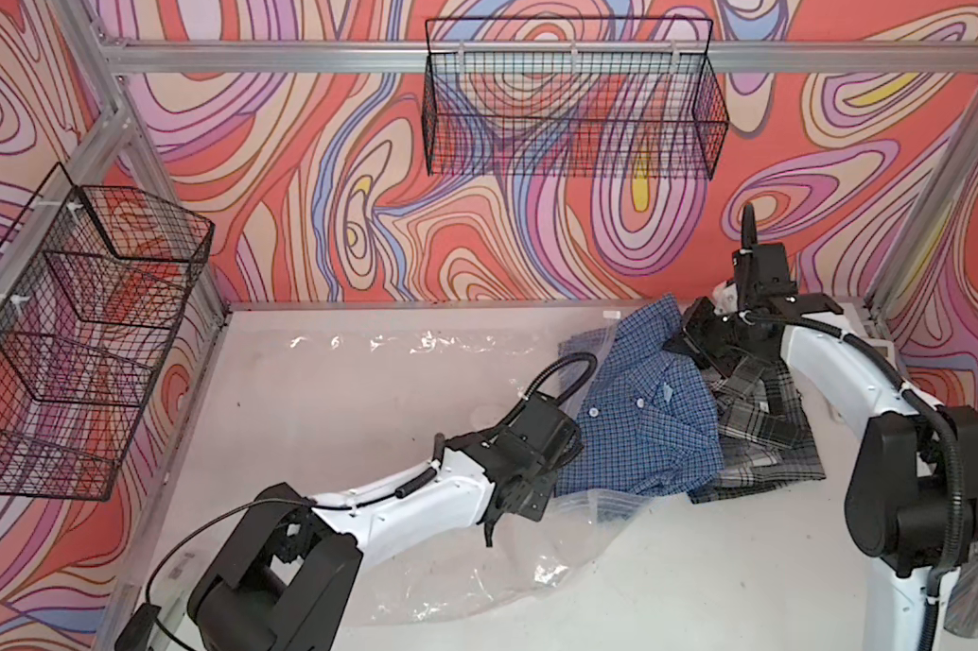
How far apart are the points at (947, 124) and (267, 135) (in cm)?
99.3
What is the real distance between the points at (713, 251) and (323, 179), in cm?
65.2
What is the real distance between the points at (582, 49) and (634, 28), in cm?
8.2
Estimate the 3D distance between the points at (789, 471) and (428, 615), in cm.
53.8
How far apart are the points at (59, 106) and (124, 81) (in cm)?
10.2
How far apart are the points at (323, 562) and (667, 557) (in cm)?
57.4
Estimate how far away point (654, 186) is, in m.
1.094
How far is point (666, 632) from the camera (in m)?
0.865
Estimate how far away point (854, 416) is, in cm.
63.6
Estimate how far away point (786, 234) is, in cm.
116.3
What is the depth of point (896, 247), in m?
1.179
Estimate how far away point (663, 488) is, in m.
0.921
